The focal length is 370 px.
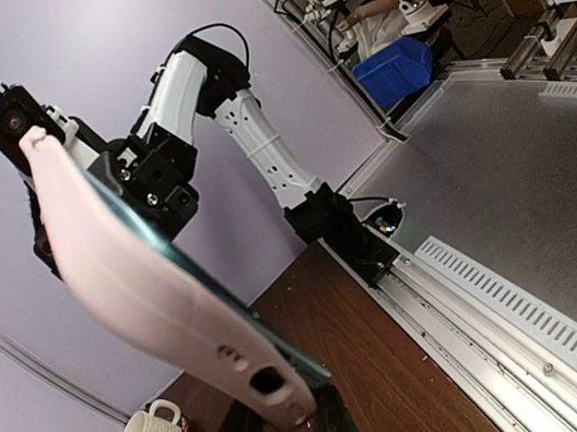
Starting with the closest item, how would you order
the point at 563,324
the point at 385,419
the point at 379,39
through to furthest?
1. the point at 563,324
2. the point at 385,419
3. the point at 379,39

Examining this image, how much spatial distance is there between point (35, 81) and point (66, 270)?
0.765m

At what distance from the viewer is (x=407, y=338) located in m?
0.439

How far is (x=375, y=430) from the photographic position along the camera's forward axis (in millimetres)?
375

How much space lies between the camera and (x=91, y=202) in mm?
61

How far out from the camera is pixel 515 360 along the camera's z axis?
12.23 inches

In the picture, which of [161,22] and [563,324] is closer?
[563,324]

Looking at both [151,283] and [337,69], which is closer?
[151,283]

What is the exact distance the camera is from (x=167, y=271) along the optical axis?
61 mm

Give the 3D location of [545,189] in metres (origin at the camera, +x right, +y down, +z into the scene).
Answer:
(0.345, -0.035, 0.410)

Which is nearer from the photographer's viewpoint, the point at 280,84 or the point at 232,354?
the point at 232,354

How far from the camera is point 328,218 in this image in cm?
54.4

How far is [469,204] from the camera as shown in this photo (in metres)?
0.509

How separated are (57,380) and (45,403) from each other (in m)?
0.082

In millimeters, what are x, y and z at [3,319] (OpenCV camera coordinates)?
(-715, 262, 710)

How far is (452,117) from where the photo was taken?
27.19 inches

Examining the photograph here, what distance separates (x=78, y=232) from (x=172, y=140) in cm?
30.2

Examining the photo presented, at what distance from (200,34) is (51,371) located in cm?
90.4

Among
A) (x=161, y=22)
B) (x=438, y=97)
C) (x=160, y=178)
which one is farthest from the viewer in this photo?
(x=438, y=97)

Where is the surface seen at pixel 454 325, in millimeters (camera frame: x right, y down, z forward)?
(202, 134, 405)

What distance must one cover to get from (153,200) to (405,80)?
85.6 centimetres

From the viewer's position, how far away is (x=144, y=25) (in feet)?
2.036

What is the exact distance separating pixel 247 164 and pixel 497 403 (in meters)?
0.612
